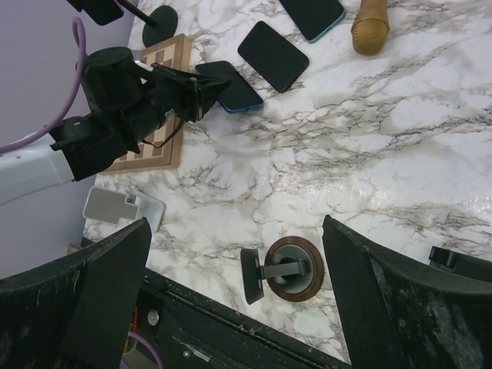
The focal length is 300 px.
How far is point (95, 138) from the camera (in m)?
0.377
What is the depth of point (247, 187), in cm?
51.4
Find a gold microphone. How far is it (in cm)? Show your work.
Position in the image: (371, 24)
Opposite edges: (351, 27), (389, 27)
Size in pixels = 389 − 351 = 38 px
Physical size ≈ 4.8 cm
Distance = focal length × physical size ÷ size in pixels = 300 × 4.8 ÷ 38 = 37.9 cm
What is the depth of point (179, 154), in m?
0.617
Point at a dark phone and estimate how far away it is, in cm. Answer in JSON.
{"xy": [315, 17], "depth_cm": 48.3}
